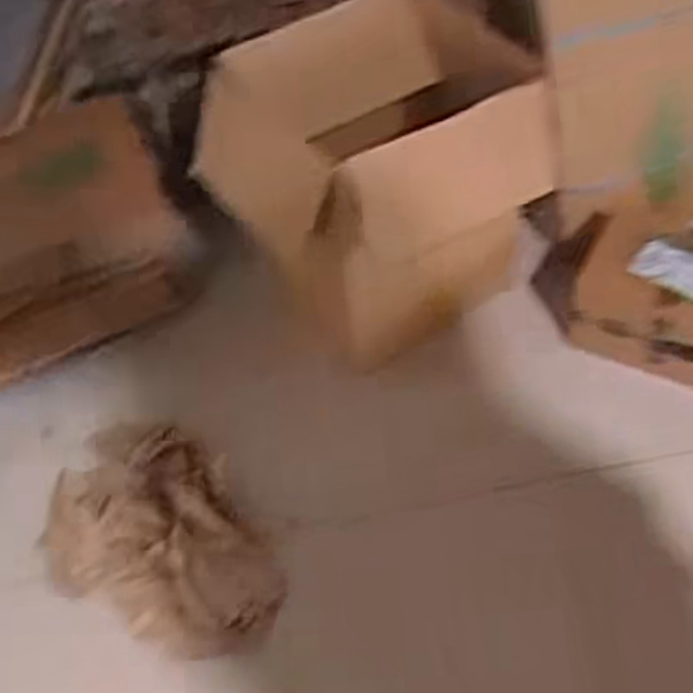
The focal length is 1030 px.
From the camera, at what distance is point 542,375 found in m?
1.557

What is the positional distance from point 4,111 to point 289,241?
0.646m

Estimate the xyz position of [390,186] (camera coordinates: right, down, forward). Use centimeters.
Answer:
(5.9, -21.3, 138.7)

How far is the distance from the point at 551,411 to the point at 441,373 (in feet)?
0.563

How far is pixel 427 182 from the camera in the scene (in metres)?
1.408

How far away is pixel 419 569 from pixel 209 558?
11.19 inches

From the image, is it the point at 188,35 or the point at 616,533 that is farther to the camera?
the point at 188,35

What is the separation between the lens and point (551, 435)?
149.6 centimetres

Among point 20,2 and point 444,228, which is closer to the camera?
point 444,228

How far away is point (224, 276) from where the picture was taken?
5.376 feet

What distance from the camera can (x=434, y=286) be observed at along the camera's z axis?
1.549m

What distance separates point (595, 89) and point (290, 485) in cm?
82.3

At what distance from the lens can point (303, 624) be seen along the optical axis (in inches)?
52.25

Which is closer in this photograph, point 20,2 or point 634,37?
point 634,37

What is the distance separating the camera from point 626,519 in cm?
141.3

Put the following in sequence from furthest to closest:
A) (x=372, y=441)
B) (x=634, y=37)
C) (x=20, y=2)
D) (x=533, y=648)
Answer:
(x=20, y=2) → (x=634, y=37) → (x=372, y=441) → (x=533, y=648)

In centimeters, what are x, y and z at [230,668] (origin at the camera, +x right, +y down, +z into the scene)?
(-15.0, 41.6, 130.3)

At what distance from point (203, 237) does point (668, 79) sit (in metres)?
0.817

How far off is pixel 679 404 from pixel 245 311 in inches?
26.02

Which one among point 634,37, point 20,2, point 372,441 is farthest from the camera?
point 20,2

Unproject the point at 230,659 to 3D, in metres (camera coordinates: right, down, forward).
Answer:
(-0.151, 0.406, 1.309)

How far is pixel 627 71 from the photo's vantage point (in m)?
1.706

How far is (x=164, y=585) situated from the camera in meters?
1.354
